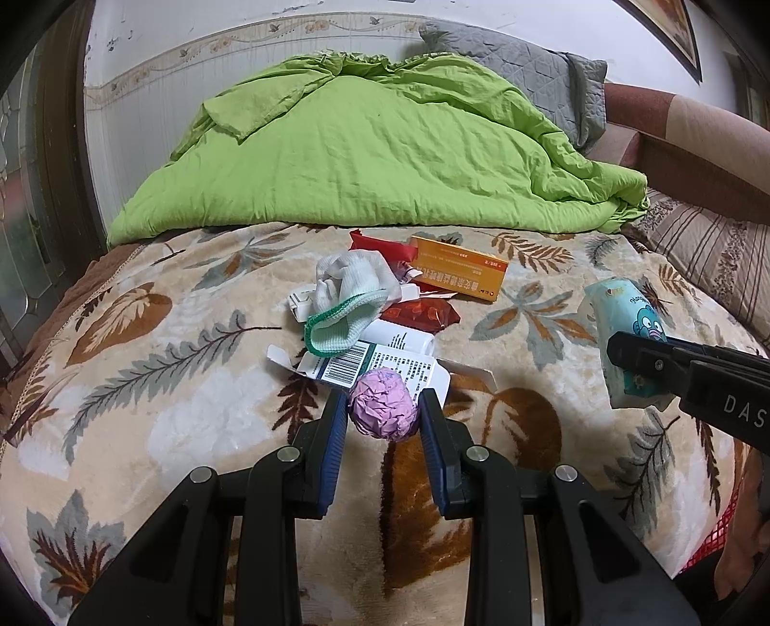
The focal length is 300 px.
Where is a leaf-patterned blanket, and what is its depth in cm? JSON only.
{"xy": [159, 434], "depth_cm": 15.5}
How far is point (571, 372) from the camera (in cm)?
21.8
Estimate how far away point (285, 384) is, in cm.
20.3
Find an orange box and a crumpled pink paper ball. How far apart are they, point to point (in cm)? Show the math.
Orange box: pixel (457, 270), depth ≈ 28.8 cm
Crumpled pink paper ball: pixel (384, 406), depth ≈ 10.8 cm
Difference across the image ≈ 11.1 cm
Depth difference = 28.8 - 10.8 = 18.0 cm
Distance = √(difference across the image² + depth difference²) = √(11.1² + 18.0²) = 21.1 cm
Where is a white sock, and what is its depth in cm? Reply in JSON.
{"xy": [347, 304], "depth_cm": 15.9}
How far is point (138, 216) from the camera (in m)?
0.398
